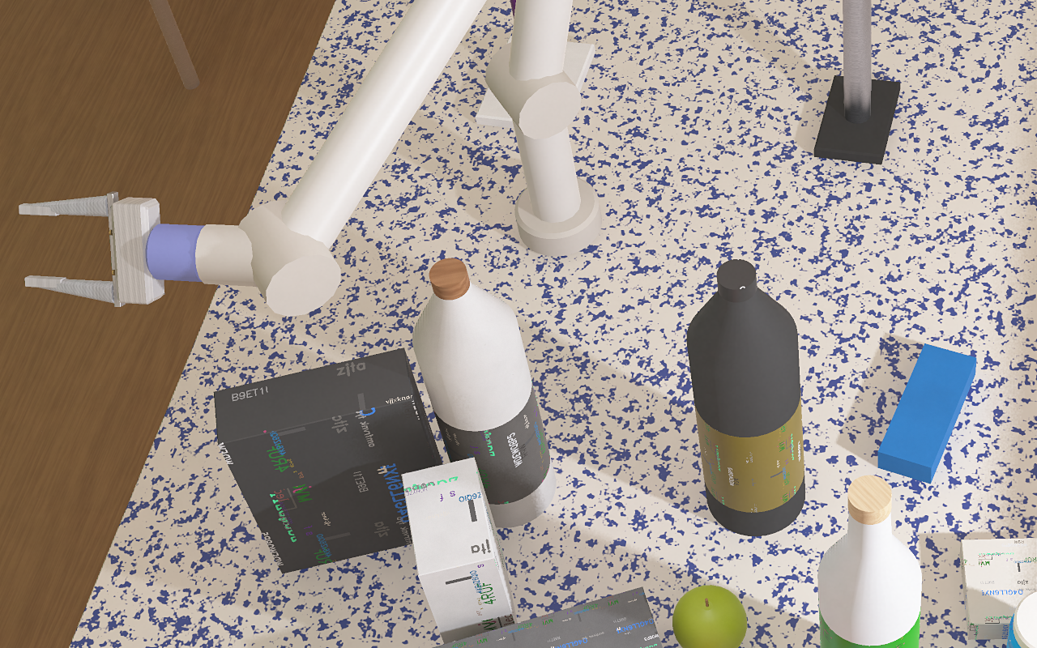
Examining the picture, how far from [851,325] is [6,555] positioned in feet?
4.689

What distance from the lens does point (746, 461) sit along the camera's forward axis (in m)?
1.498

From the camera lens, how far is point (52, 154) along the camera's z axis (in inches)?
123.03

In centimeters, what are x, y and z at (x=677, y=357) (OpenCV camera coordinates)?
(15.2, 3.2, 172.3)

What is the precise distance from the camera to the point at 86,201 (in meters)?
1.506

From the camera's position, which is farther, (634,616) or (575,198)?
(575,198)

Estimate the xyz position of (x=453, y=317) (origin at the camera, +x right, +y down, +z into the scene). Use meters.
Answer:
(-0.052, -0.005, 1.433)

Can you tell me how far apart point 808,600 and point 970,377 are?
0.263m

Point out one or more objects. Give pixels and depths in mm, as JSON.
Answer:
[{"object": "box", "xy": [458, 550], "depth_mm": 1448}, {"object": "bottle", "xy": [869, 577], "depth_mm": 1300}]

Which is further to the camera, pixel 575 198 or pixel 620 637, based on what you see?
pixel 575 198

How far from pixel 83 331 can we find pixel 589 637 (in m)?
1.597

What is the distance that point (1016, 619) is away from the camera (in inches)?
55.15

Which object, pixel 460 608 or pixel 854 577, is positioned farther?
pixel 460 608

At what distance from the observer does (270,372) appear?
1.788 metres

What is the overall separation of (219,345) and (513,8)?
1.508 feet

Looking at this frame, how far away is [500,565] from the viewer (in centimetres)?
150.6

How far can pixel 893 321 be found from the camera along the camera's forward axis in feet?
5.614

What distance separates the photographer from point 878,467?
63.56 inches
